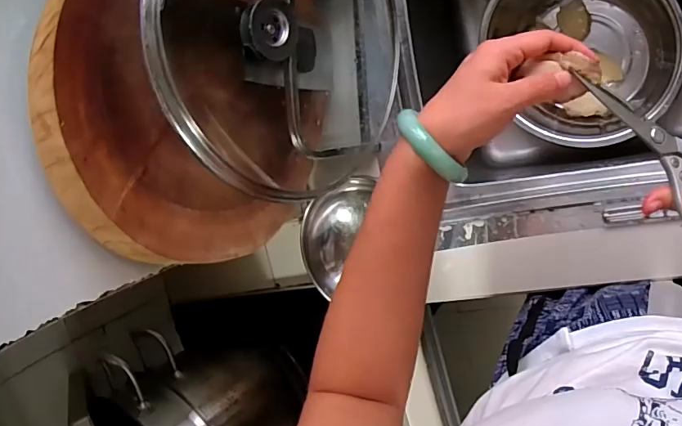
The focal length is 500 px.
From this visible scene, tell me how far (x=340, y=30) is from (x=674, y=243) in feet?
1.61

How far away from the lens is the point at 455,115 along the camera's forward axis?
32.1cm

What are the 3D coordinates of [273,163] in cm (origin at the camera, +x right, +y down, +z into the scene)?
(-7.6, -5.4, 54.3)

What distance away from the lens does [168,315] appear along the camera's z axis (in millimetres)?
961

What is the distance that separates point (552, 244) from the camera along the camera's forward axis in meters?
0.54

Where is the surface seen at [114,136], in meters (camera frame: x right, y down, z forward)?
(-0.193, -0.067, 0.384)

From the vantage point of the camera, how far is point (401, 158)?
13.50 inches

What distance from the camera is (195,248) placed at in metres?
0.46

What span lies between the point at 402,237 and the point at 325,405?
14.2 centimetres

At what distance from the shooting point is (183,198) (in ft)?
1.47

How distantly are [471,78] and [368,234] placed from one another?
0.13 meters

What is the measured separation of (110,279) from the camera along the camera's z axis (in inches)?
17.67

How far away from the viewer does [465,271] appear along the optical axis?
1.963 ft

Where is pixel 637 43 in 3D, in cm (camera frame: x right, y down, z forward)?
(39.7, -26.3, 60.0)

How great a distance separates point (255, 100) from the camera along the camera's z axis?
0.53 metres
